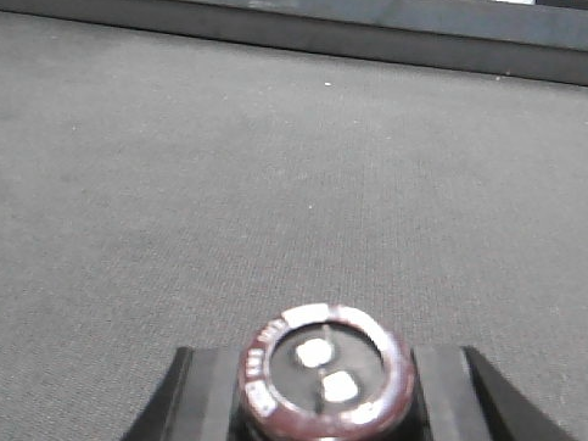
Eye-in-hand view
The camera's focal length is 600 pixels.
(1) At what distance from the camera does the point at <102, 229> appear? Tell me briefly.
Solution: Approximately 38.2 centimetres.
(2) What's the camera depth reading for the point at <62, 182>? Tell me briefly.
Solution: Roughly 43.0 centimetres from the viewpoint.
(3) Which one is less deep in the scene, the dark red cylinder or the point at <508, 233>? Answer in a sentence.
Solution: The nearer one is the dark red cylinder.
